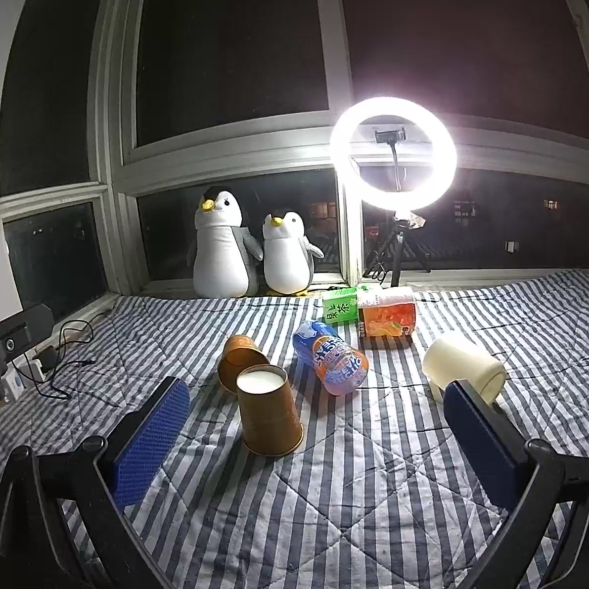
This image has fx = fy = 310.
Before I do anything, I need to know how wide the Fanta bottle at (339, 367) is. Around 5.6 cm
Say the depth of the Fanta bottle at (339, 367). Around 37.7 cm
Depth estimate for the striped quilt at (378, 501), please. Around 23.8 cm
